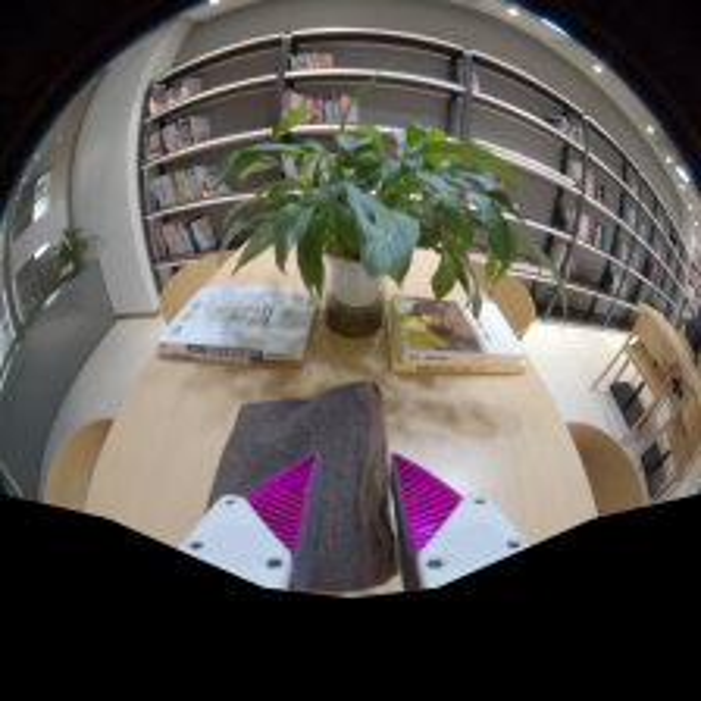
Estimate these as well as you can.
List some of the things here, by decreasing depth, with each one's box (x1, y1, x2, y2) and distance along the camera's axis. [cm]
white book: [188, 216, 216, 250]; 160.9 cm
wooden chair: [469, 260, 535, 338]; 71.9 cm
wooden chair: [160, 250, 232, 322]; 69.5 cm
white book: [160, 285, 316, 363]; 41.0 cm
white book: [391, 294, 526, 366]; 39.9 cm
yellow book: [385, 300, 526, 376]; 38.5 cm
wooden table: [84, 253, 598, 545]; 29.8 cm

